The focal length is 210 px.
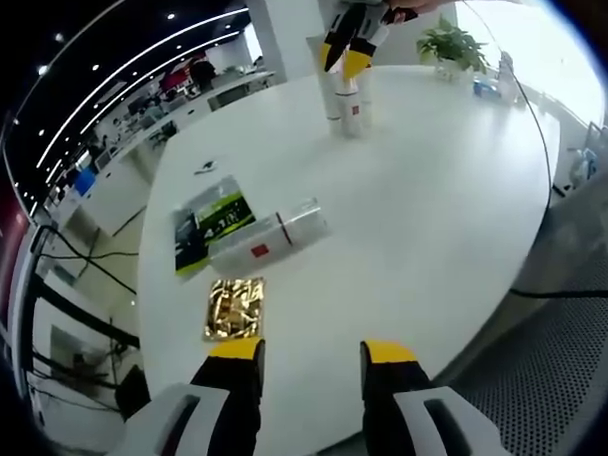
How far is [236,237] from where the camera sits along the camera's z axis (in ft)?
0.645

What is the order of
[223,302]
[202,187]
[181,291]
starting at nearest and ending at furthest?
[223,302]
[181,291]
[202,187]

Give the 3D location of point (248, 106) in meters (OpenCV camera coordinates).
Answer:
(-0.215, -0.468, 0.696)

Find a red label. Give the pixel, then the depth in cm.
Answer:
(260,251), 19.6 cm

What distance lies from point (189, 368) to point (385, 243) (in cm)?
22.3

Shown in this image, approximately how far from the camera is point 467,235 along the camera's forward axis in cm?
16.8

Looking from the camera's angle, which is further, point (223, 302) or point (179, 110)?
point (179, 110)

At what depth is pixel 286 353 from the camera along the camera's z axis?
0.470ft

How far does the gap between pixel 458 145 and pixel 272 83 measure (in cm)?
274.6

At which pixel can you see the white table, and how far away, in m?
[434, 205], 0.202 m

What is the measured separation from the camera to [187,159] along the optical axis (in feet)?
1.566

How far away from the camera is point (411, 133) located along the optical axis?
0.317 metres

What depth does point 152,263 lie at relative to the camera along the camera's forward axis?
251 mm

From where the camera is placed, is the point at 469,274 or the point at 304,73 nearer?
the point at 469,274

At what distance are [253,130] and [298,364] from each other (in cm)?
49.3

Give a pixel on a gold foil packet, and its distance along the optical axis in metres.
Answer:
[233, 309], 0.176 metres

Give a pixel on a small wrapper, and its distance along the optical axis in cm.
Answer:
[206,167], 39.5 cm

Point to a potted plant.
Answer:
(452, 46)

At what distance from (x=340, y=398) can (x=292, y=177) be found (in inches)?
10.33

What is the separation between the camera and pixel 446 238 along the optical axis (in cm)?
17.3

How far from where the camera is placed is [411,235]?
0.185 metres

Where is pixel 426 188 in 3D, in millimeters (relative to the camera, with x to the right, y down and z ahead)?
(146, -50, 222)
